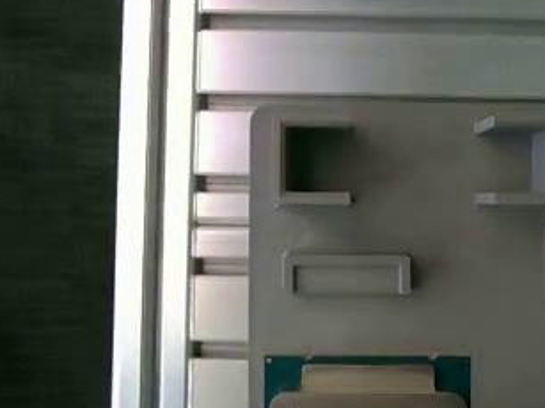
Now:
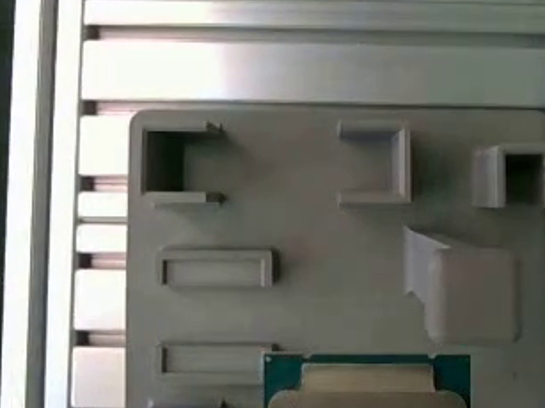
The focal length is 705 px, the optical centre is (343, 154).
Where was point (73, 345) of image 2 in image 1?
[189, 356]
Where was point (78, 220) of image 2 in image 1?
[194, 223]
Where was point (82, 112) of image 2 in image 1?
[198, 106]
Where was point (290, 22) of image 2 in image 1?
[419, 10]
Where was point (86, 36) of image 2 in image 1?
[200, 25]
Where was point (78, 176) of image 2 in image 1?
[193, 175]
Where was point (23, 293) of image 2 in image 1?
[136, 301]
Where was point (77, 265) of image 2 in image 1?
[192, 271]
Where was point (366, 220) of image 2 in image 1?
[505, 223]
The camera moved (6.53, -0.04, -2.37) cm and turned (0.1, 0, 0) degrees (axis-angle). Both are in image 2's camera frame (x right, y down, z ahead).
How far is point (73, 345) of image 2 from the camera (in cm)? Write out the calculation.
Same point in image 1: (189, 356)
Lens distortion: small
With the camera's turn undone = (189, 356) rotated by (-0.1, 0, 0) degrees = (189, 357)
Disparity in x = 189 - 73 = 116 px
Pixels from centre = 189 - 343 = -154 px
Depth = (focal length · move right - pixels from centre · move ahead) / disparity = (705 · 6.53 - (-154) · (-2.37)) / 116 = (4603.65 - 364.98) / 116 = 4238.67 / 116 = 36.5 cm
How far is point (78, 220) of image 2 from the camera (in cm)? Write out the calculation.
Same point in image 1: (194, 223)
Lens distortion: small
With the camera's turn undone = (194, 223) rotated by (-0.1, 0, 0) degrees = (194, 224)
Disparity in x = 194 - 78 = 116 px
Pixels from centre = 194 - 343 = -149 px
Depth = (focal length · move right - pixels from centre · move ahead) / disparity = (705 · 6.53 - (-149) · (-2.37)) / 116 = (4603.65 - 353.13) / 116 = 4250.52 / 116 = 36.6 cm
